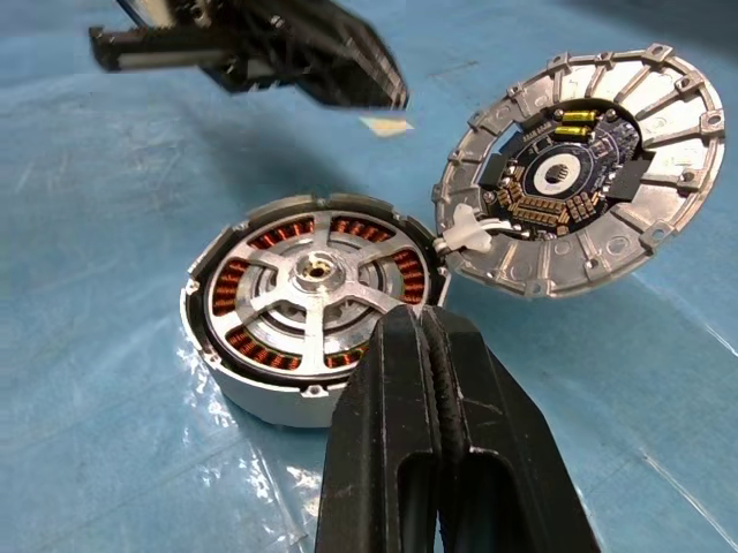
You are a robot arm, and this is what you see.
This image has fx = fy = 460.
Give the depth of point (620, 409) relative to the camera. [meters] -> 0.167
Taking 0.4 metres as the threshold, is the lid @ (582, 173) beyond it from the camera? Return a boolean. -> false
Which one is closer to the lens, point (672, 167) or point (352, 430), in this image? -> point (352, 430)
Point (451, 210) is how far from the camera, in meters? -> 0.175
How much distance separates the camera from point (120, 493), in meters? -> 0.153
